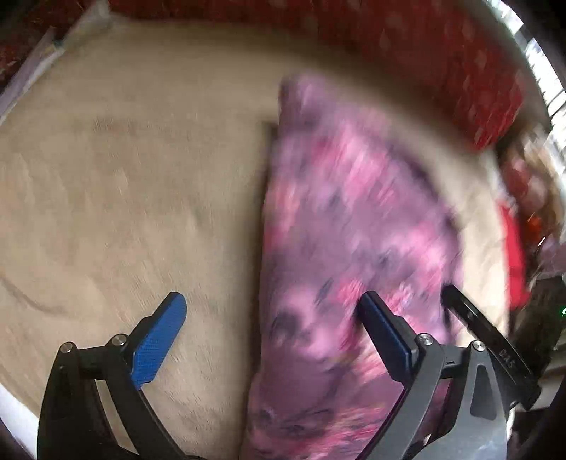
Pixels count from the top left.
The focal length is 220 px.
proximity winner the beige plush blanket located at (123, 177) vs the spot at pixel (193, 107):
beige plush blanket located at (123, 177)
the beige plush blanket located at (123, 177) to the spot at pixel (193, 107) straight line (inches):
3.6
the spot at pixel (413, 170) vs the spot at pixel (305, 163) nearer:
spot at pixel (305, 163)
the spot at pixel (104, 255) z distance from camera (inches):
4.5
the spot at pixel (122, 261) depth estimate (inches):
4.6
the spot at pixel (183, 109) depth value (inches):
6.6
